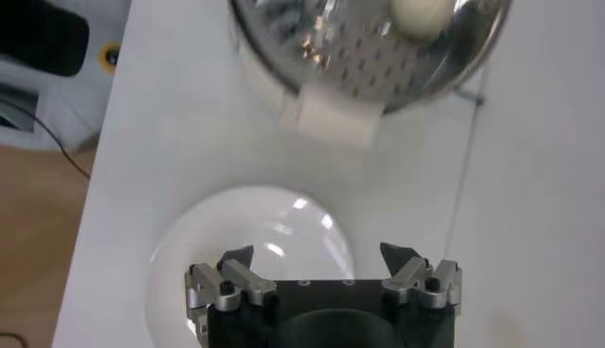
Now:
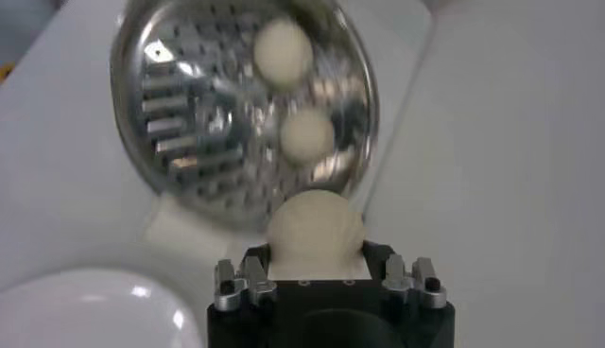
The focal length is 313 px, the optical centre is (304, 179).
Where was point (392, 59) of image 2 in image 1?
out of view
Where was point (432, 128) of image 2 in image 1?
out of view
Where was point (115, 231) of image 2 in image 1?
[249, 154]
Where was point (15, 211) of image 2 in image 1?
[168, 150]
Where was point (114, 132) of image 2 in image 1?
[223, 61]
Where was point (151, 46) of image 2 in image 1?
out of view
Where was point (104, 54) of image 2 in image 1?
out of view
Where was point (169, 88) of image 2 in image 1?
out of view
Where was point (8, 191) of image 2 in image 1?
[157, 134]
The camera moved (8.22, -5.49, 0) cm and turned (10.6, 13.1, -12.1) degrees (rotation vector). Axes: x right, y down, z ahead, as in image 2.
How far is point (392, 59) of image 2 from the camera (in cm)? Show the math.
Same point in image 1: out of view, so can't triangulate
Depth ≈ 71.2 cm
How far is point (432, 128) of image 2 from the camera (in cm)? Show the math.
Same point in image 1: out of view, so can't triangulate
Depth ≈ 62.8 cm
